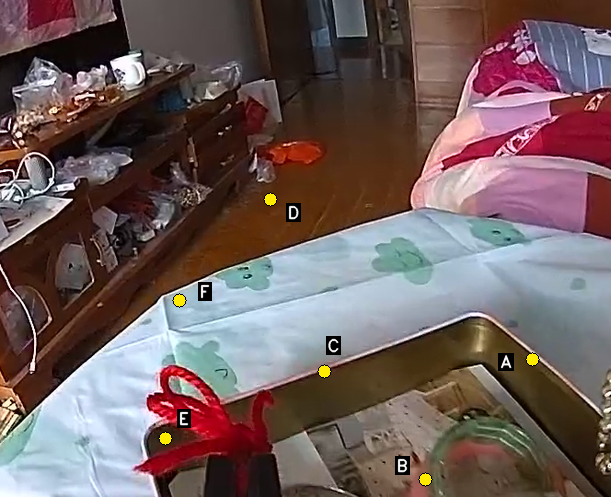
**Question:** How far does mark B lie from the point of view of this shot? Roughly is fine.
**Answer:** roughly 25cm

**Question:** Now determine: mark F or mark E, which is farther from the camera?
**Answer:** mark F

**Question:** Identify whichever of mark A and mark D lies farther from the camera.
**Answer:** mark D

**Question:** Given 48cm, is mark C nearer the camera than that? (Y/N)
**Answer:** Y

